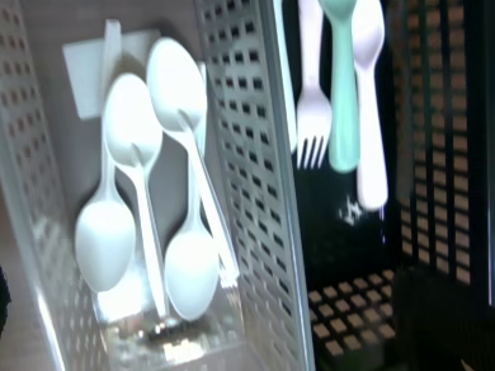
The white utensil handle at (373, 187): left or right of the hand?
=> right
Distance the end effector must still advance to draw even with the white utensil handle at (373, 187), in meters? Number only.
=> 0.183
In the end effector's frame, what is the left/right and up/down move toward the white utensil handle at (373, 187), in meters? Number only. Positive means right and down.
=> [0.130, 0.088]
